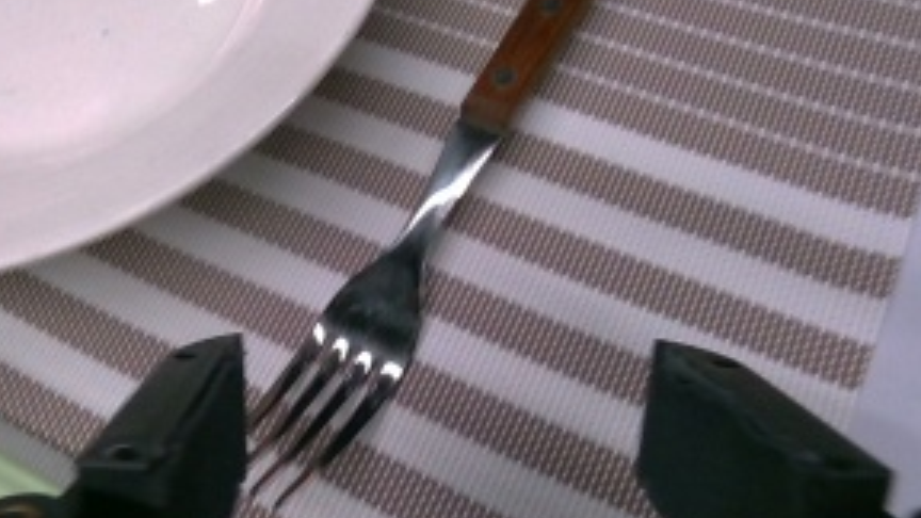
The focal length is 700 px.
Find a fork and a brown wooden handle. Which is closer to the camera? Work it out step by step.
Fork: at (337, 382), depth: about 16.2 cm
Brown wooden handle: at (554, 7), depth: about 18.3 cm
Compare the depths: 16.2 < 18.3
Closer: fork
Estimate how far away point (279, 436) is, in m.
0.16
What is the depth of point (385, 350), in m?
0.16
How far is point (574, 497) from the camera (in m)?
0.15
